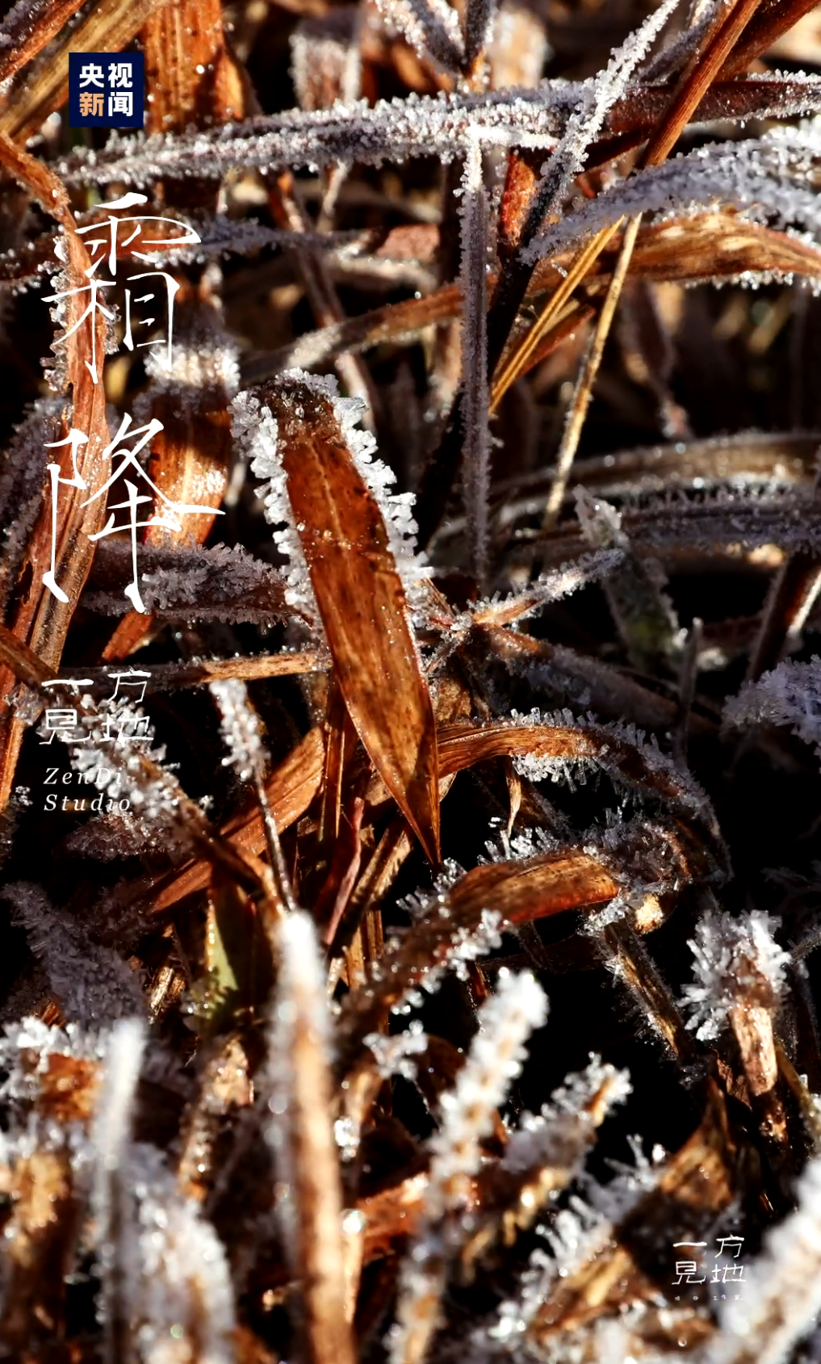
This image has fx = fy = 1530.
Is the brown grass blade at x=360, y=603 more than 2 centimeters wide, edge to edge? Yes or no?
No

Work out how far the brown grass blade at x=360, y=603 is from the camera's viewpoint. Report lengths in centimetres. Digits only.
14.6

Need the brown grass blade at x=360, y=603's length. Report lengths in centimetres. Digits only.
4.8

